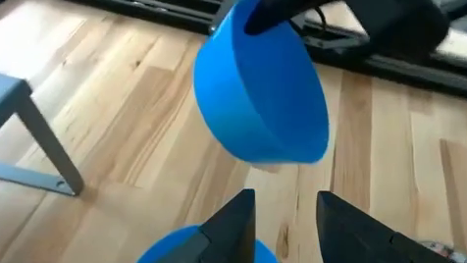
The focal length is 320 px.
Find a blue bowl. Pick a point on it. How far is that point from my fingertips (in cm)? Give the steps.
Where the fingertips would meet: pixel (291, 207), depth ≈ 11.0 cm
Blue bowl: pixel (285, 104), depth ≈ 26.9 cm
Forward = object depth − fingertip depth = 26.9 − 11.0 = 15.9 cm
Right of the fingertips ≈ 0.9 cm
Down from the fingertips ≈ -5.9 cm
Distance = √(forward² + right² + down²) = √(15.9² + 0.9² + (-5.9)²) = 17.0 cm
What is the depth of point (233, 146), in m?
0.195
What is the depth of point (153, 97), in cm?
37.8
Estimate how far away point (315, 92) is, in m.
0.276
